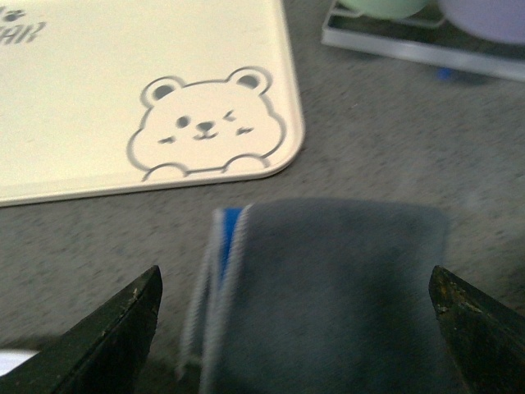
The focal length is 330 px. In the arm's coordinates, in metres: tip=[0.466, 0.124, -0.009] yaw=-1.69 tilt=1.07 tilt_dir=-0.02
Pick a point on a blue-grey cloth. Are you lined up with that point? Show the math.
Blue-grey cloth: at (310, 303)
Spot straight below the gripper: (301, 321)
Error right in the picture ≈ 0.005 m
Error up in the picture ≈ 0.009 m
Picture right, in the arm's axes = (cos(yaw), sin(yaw)) = (cos(-1.69), sin(-1.69)) = (-0.119, -0.993)
Picture up, in the arm's axes = (-sin(yaw), cos(yaw)) = (0.993, -0.119)
Move = error right * picture right + error up * picture up = 0.005 * (-0.119, -0.993) + 0.009 * (0.993, -0.119) = (0.008, -0.006) m
Target = tip + move = (0.466, 0.124) + (0.008, -0.006) = (0.474, 0.118) m
Distance to move = sqrt(0.008^2 + (-0.006)^2) = 0.010 m
Lined up (within 0.02 m)? 0.010 < 0.02, so yes
